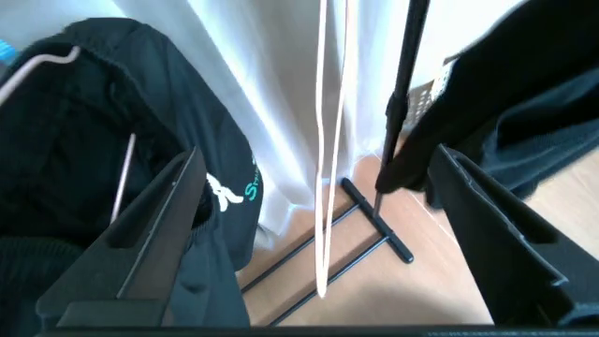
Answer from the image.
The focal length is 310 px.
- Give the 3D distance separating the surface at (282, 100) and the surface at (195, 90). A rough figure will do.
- 321 millimeters.
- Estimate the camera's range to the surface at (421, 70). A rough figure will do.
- 977 millimeters.
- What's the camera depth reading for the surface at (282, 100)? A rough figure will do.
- 713 millimeters.
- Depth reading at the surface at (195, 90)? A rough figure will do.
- 414 millimeters.
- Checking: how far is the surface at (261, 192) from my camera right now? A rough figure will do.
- 669 millimeters.
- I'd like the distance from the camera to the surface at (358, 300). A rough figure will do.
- 1117 millimeters.
